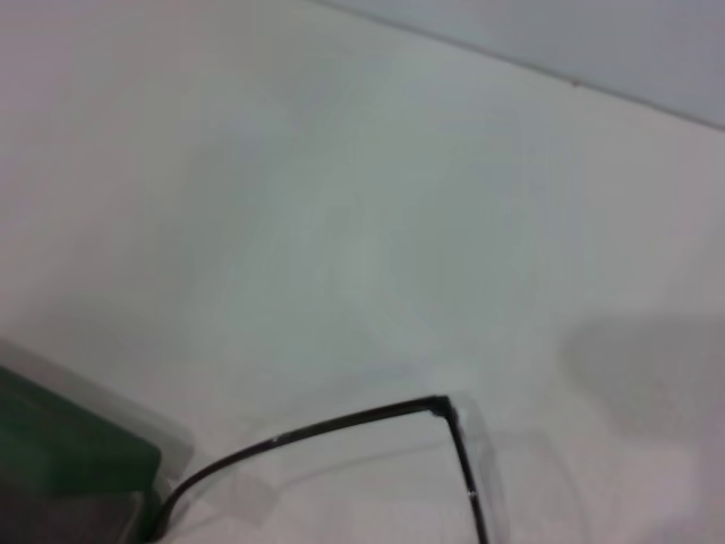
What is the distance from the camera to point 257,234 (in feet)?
1.25

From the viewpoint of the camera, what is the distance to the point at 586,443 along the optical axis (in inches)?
11.37

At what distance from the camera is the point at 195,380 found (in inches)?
13.60

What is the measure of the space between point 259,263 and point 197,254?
4.0 centimetres

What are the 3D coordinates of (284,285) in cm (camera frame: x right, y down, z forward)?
(-4.5, 0.6, 35.8)

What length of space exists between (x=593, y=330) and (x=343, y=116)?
0.608 ft

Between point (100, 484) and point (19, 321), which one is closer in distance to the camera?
point (100, 484)

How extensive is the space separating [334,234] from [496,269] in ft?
0.29

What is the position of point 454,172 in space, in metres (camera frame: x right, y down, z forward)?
(0.044, -0.053, 0.359)

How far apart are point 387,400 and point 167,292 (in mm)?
143

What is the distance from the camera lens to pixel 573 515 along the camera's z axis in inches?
10.99

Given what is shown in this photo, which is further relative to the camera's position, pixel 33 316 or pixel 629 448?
pixel 33 316

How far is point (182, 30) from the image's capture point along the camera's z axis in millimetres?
474

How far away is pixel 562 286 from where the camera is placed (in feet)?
1.05

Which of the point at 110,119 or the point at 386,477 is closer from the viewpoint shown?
the point at 386,477

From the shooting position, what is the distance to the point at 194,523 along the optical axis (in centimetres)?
31.0

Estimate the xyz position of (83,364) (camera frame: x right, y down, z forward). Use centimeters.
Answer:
(-15.0, 4.7, 36.1)

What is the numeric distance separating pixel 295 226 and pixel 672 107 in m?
0.20

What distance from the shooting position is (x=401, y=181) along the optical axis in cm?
36.4

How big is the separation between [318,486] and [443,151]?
0.18 metres

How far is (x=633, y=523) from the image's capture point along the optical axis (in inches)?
10.78
